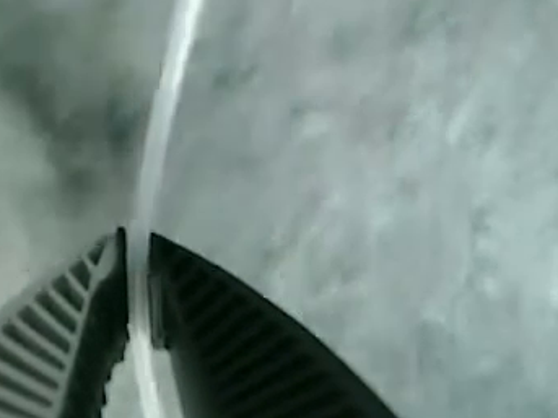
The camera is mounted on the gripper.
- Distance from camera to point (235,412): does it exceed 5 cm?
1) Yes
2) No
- 1) Yes
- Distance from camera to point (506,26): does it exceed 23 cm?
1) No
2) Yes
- 1) No
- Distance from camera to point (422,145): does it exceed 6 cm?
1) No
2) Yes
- 2) Yes
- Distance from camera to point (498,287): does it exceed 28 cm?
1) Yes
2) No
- 2) No
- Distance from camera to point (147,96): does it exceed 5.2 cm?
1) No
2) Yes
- 2) Yes
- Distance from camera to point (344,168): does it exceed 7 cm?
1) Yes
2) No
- 1) Yes
